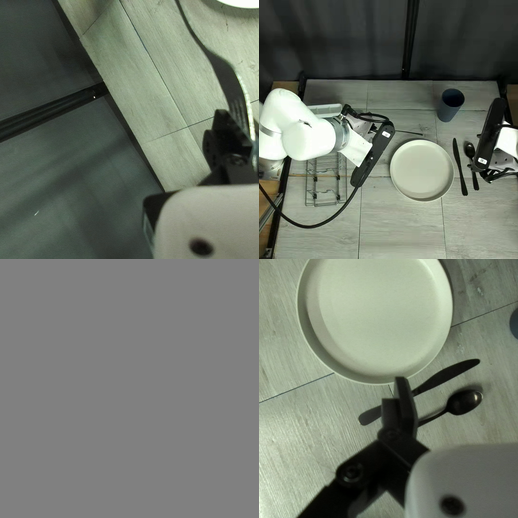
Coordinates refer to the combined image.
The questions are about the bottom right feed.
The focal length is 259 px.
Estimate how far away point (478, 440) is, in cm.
47.9
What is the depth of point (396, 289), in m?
0.437
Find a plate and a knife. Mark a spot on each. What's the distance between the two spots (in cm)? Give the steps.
Plate: at (378, 316), depth ≈ 43.6 cm
Knife: at (436, 379), depth ≈ 45.8 cm
Gap across the image ≈ 14.7 cm
Depth gap = 45.8 − 43.6 = 2.2 cm
Straight-line distance = √(gap across the image² + depth gap²) = √(14.7² + 2.2²) = 14.9 cm
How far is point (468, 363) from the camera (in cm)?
46.6
